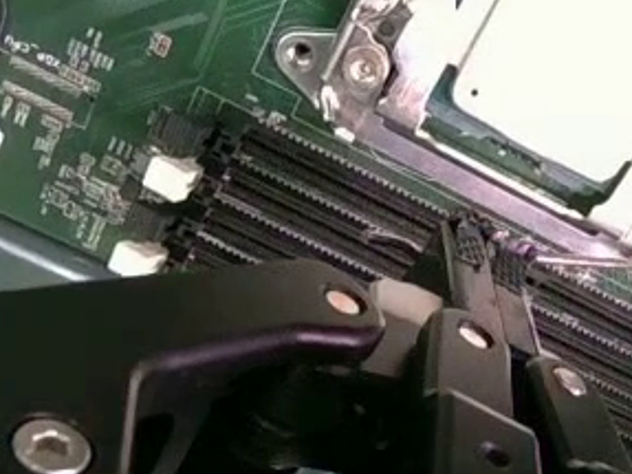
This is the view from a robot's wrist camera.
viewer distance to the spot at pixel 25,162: 195mm
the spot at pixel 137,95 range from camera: 186mm
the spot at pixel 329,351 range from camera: 107mm
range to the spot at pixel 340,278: 119mm
